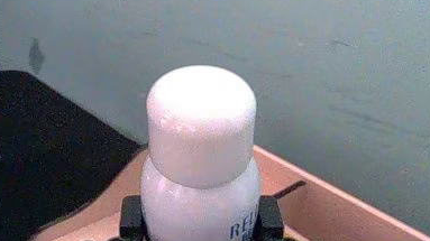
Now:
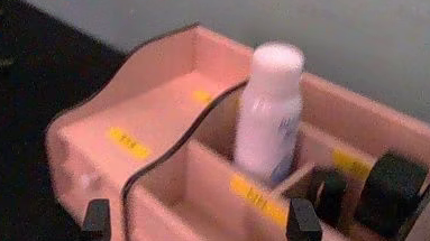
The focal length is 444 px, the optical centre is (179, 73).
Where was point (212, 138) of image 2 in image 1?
out of view
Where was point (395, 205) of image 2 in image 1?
out of view
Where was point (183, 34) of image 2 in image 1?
hidden
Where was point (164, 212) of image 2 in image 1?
out of view
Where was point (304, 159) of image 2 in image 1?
out of view
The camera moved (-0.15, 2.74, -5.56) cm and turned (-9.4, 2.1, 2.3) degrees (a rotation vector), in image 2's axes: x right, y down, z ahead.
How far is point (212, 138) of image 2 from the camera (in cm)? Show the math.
Match in image 1: out of view, so can't triangulate
Estimated depth: about 37.9 cm
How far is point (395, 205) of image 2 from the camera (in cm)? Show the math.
Match in image 1: out of view, so can't triangulate
Estimated depth: about 25.8 cm
